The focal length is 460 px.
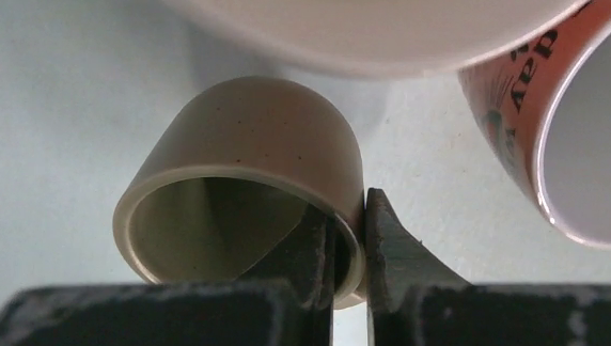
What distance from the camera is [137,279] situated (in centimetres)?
21.4

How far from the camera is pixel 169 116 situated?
0.175m

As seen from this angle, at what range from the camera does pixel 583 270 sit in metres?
0.237

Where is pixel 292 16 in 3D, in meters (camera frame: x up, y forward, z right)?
(0.021, 0.061, -0.002)

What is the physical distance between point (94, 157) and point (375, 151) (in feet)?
0.352

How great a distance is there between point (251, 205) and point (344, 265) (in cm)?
7.5

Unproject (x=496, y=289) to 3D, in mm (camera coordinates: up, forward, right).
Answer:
(-9, 33, 14)

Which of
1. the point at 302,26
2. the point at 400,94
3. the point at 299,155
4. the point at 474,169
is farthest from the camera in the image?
the point at 474,169

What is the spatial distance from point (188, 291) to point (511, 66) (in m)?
0.085

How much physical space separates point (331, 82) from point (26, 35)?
10.1 centimetres

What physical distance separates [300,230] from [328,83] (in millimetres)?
82

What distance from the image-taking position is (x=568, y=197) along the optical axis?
0.102m

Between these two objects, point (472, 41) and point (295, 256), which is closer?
point (472, 41)

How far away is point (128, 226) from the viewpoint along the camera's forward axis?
0.117 m

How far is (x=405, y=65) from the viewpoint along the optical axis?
0.062m

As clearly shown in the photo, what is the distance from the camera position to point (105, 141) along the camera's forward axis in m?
0.179

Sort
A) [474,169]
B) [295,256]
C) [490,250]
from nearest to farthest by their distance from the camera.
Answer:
[295,256] → [474,169] → [490,250]

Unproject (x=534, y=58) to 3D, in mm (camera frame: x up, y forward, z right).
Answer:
(23, 88, 47)

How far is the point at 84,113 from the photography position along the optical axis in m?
0.172

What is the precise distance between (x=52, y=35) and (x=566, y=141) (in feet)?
0.540

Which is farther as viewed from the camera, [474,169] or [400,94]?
[474,169]

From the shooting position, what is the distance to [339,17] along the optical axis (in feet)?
0.212

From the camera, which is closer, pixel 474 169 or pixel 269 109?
pixel 269 109
